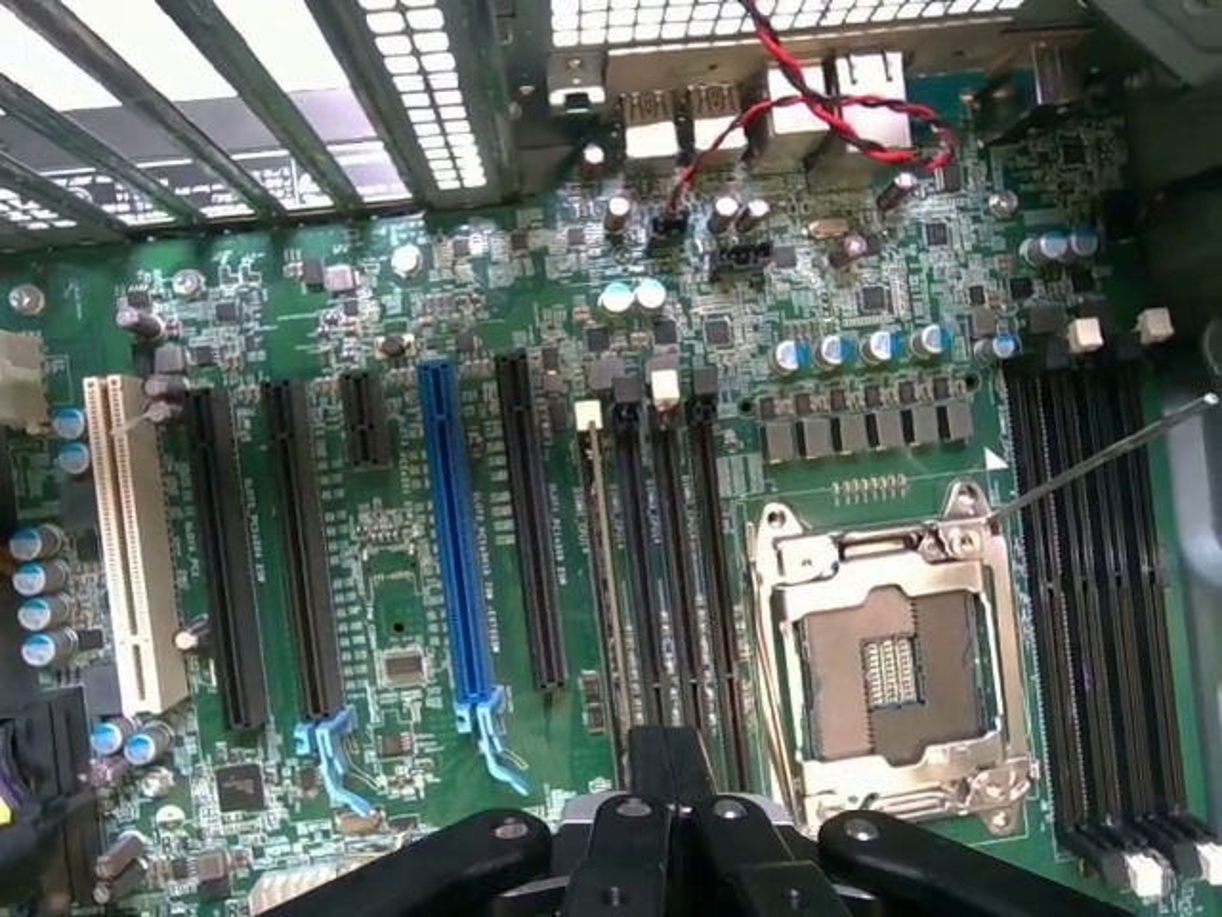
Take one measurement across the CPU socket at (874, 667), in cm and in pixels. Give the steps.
Physical span ≈ 7.7 cm
Edges: (760, 678), (1019, 654)
Span in pixels = √((1019 - 760)² + (678 - 654)²) = 260 px
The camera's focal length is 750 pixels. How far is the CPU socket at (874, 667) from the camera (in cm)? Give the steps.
Distance from the camera = focal length · physical span / span in pixels = 750 · 7.7 / 260 = 22.2 cm
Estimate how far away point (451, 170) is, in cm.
18.3
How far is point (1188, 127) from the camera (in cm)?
20.0
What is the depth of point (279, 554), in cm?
20.2
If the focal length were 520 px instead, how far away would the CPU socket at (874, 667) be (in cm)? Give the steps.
Distance from the camera = focal length · physical span / span in pixels = 520 · 7.7 / 260 = 15.4 cm
